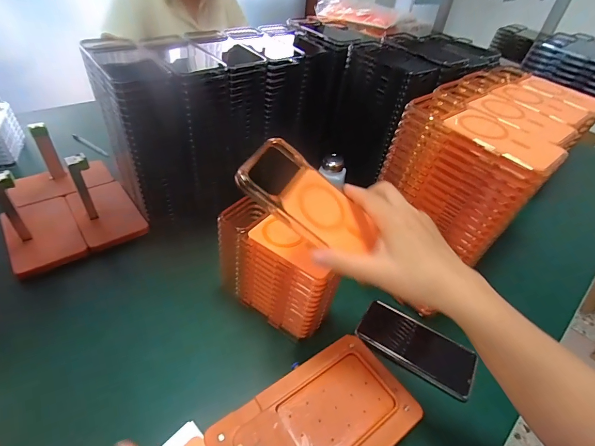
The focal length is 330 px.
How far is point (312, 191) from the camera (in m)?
0.318
